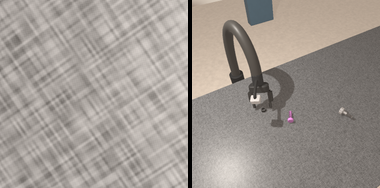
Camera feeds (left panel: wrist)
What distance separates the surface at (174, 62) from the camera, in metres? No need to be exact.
0.16 metres
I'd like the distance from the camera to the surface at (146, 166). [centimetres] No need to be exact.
16 centimetres
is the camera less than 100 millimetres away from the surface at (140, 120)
No
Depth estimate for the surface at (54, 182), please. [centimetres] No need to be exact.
16 centimetres
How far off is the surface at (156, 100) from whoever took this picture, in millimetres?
161 millimetres
